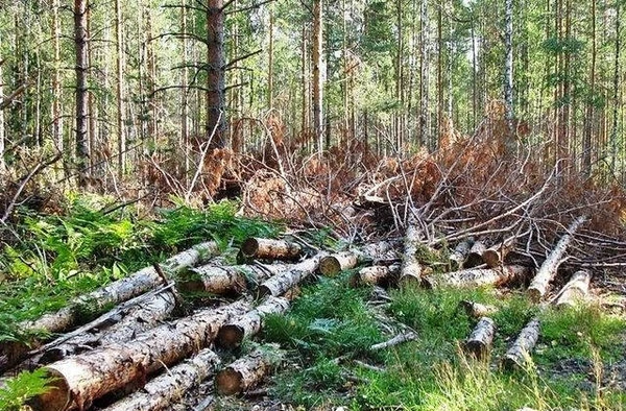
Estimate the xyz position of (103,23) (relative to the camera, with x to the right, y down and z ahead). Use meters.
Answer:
(-10.06, -8.76, 28.22)

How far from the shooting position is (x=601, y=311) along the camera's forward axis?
628 cm

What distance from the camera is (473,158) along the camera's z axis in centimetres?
1057

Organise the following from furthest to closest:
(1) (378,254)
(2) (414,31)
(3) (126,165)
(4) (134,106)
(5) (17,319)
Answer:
(2) (414,31)
(4) (134,106)
(3) (126,165)
(1) (378,254)
(5) (17,319)

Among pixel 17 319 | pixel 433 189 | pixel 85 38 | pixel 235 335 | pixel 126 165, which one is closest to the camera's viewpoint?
pixel 17 319

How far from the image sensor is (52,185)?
285 inches

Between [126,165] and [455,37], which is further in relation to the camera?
[455,37]

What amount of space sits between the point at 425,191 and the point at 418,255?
2.75 meters

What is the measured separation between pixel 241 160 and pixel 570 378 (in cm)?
764

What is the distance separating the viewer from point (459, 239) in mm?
8898

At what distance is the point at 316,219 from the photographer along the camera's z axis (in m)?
8.65

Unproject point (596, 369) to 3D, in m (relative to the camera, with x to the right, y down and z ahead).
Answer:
(1.70, 0.99, 3.52)

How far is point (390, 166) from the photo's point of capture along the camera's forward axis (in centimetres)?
1227

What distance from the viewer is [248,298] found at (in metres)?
5.54

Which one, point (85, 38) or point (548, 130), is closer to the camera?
point (85, 38)

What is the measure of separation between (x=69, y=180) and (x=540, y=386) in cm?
771

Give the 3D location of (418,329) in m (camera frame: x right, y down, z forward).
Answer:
(0.99, 1.15, 5.48)

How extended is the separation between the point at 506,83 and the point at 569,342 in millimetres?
14750

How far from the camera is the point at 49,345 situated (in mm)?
3797

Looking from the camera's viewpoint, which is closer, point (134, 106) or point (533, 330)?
point (533, 330)

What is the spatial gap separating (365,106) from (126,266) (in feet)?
67.3

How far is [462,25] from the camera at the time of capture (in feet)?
124

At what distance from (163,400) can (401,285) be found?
3579 millimetres
